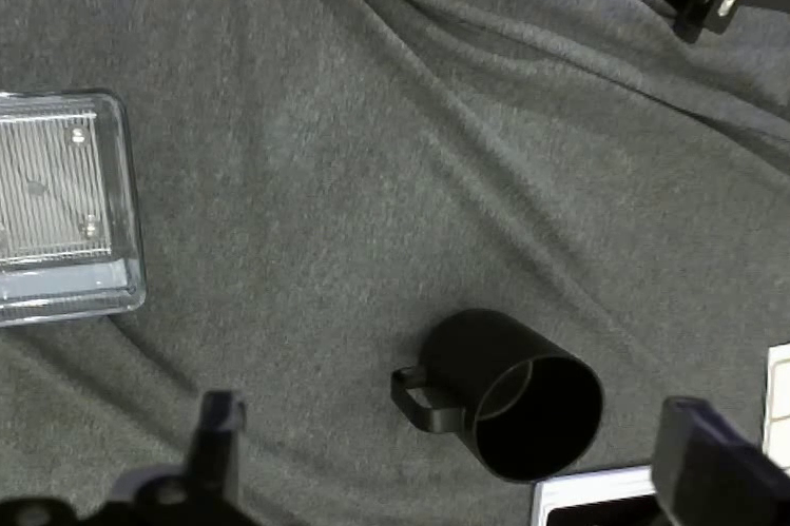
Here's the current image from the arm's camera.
**Let's figure out how wide the matte black cylindrical mug near [504, 416] is. I need it in mm. A rough figure will do.**
82

**Next: overall length of the matte black cylindrical mug near [504, 416]. I need it in mm. A rough figure will do.**
123

**Where along the depth axis is the matte black cylindrical mug near [504, 416], counting from the camera? I need it in mm. A rough figure will do.**
522

